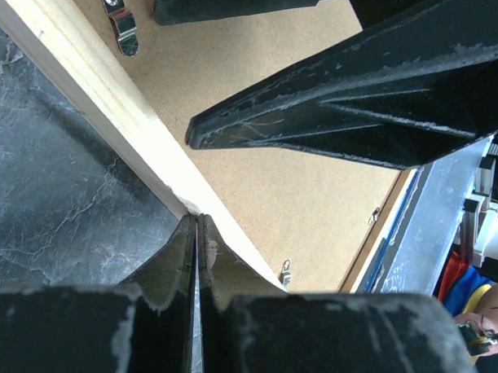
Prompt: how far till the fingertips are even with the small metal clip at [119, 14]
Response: Looks like 4 cm.

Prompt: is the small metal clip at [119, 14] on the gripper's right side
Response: no

